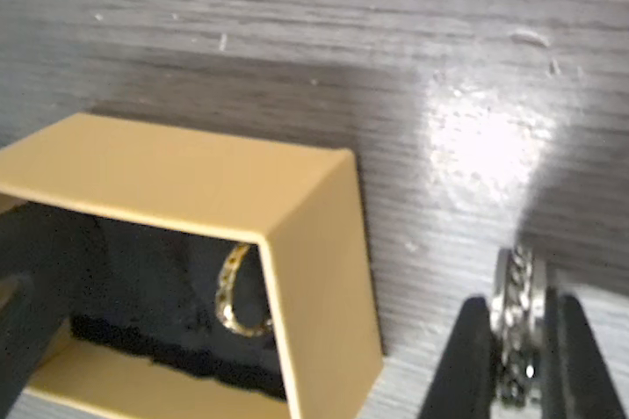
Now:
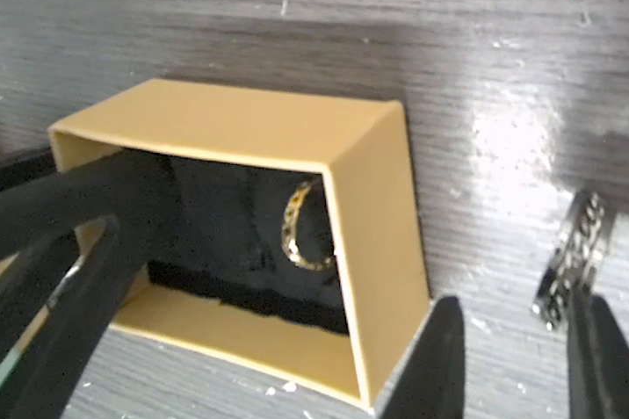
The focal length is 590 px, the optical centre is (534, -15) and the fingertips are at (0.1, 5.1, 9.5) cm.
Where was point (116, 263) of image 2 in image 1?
[30, 325]
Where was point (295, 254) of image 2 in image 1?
[231, 320]
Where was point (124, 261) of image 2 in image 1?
[39, 322]
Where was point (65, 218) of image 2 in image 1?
out of view
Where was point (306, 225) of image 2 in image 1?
[244, 286]
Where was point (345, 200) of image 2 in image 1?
[282, 270]
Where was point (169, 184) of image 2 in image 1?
[92, 234]
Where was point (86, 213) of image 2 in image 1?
out of view
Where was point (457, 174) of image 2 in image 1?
[413, 227]
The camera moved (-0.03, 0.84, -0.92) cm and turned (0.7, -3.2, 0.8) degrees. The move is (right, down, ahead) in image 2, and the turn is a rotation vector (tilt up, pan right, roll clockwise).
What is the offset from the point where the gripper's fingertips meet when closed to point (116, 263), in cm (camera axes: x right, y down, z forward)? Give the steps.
In image 1: (30, 325)
Lens distortion: small
Corrected for the turn = (30, 325) rotated by (-0.7, 3.2, -0.8) degrees = (86, 326)
Shift in y = 326 - 263 = 63 px
Pixels from centre = 326 - (-15) = 341 px
Depth = (focal length · move down - pixels from centre · move ahead) / shift = (590 · 0.84 - 341 · (-0.92)) / 63 = (495.6 - (-313.72)) / 63 = 809.32 / 63 = 12.8 cm
Right of the camera ≈ -9.0 cm
Down from the camera ≈ 5.7 cm
Offset = (right, down, depth) - fingertips = (-9.0, 5.7, 12.8) - (0.1, 5.1, 9.5) = (-9.1, 0.6, 3.3) cm
Between the fingers? no
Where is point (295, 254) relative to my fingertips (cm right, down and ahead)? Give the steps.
In image 1: (231, 320)
Lens distortion: small
Corrected for the turn = (231, 320) rotated by (-0.7, 3.2, -0.8) degrees = (274, 325)
Shift in y = 325 - 254 = 71 px
Pixels from centre = 325 - (-15) = 340 px
Depth = (focal length · move down - pixels from centre · move ahead) / shift = (590 · 0.84 - 340 · (-0.92)) / 71 = (495.6 - (-312.8)) / 71 = 808.4 / 71 = 11.4 cm
Right of the camera ≈ -4.6 cm
Down from the camera ≈ 4.8 cm
Offset = (right, down, depth) - fingertips = (-4.6, 4.8, 11.4) - (0.1, 5.1, 9.5) = (-4.7, -0.3, 1.9) cm
Between the fingers? no
